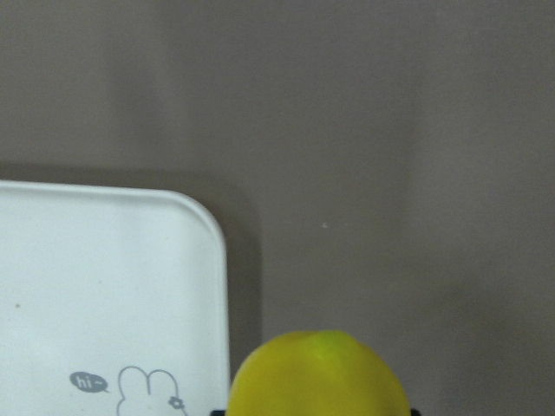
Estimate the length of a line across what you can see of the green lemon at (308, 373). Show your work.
Actual size ≈ 5.6 cm
Edge pixels: (237, 373), (393, 373)
Apparent size = 393 - 237 = 156 px
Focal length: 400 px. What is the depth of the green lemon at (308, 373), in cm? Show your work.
Depth = focal length * actual size / apparent size = 400 * 5.6 / 156 = 14.4 cm
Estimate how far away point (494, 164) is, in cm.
18.7
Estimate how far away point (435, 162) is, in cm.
19.2
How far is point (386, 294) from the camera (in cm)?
21.5
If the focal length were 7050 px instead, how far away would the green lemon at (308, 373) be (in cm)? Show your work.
Depth = focal length * actual size / apparent size = 7050 * 5.6 / 156 = 253.1 cm
